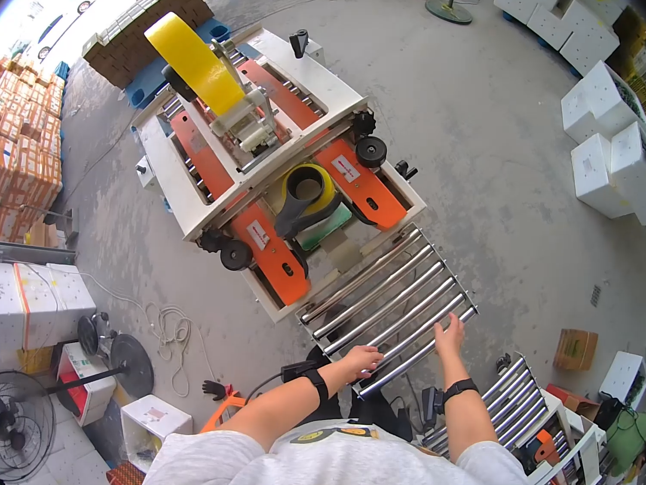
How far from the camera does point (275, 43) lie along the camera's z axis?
0.620 m

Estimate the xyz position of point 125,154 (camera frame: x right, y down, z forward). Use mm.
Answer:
(-1475, -700, 1502)

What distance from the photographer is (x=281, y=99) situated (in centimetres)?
69.4

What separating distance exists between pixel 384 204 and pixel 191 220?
46.3cm

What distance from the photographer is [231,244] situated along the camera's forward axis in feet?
2.066

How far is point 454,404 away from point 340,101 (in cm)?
65.9

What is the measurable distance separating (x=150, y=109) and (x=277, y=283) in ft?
2.346

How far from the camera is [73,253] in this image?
1.407 m

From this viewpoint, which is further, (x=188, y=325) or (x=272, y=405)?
(x=188, y=325)

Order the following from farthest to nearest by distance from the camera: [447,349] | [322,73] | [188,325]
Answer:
[188,325], [322,73], [447,349]

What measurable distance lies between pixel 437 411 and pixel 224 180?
0.757 metres

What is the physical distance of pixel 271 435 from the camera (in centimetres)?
30.1

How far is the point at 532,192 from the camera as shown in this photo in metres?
1.145

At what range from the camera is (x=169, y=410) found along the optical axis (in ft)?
3.733

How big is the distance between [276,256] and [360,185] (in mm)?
268

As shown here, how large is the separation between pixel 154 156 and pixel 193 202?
0.767 ft

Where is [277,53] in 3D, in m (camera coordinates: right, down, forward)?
(-0.130, -0.551, 0.617)

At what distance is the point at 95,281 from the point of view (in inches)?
54.92

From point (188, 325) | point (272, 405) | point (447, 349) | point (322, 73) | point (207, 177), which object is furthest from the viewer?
point (188, 325)

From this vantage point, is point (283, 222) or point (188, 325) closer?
point (283, 222)

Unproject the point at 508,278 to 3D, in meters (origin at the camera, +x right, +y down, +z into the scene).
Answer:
(0.959, 0.167, 1.115)

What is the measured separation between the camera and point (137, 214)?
141.8 cm
